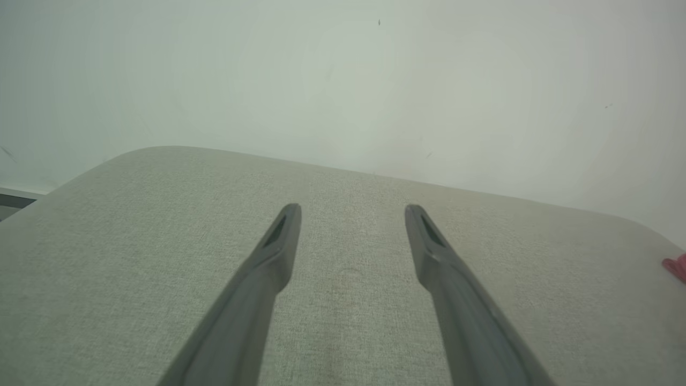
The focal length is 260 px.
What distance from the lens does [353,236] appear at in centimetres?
29.0

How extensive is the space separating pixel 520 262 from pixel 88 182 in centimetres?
54.8

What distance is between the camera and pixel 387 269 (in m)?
0.26

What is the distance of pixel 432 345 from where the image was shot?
0.20m

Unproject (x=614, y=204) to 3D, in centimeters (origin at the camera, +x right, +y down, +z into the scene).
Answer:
(79.2, 0.5, 72.5)

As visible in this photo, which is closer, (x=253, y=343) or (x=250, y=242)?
(x=253, y=343)

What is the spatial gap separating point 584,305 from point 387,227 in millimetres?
220

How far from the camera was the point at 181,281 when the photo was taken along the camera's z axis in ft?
0.70

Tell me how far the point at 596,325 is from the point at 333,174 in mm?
370

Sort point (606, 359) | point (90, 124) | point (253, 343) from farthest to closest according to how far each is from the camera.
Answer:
point (90, 124), point (606, 359), point (253, 343)

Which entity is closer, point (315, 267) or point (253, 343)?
point (253, 343)

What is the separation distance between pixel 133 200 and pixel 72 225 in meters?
0.06

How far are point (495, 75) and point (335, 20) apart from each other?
35.8cm

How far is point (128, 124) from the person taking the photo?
0.59 metres

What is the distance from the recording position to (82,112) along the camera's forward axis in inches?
22.59

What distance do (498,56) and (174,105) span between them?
0.71 m

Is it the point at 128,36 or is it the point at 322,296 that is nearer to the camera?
the point at 322,296

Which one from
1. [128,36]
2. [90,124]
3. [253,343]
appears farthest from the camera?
[90,124]

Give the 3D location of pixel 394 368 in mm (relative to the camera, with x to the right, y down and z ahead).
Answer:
(36, 119, 184)

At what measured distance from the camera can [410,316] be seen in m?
0.22

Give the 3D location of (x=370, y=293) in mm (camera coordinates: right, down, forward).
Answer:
(23, 81, 231)

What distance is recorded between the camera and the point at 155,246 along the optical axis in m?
0.24

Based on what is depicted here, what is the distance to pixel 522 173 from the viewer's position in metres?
0.67
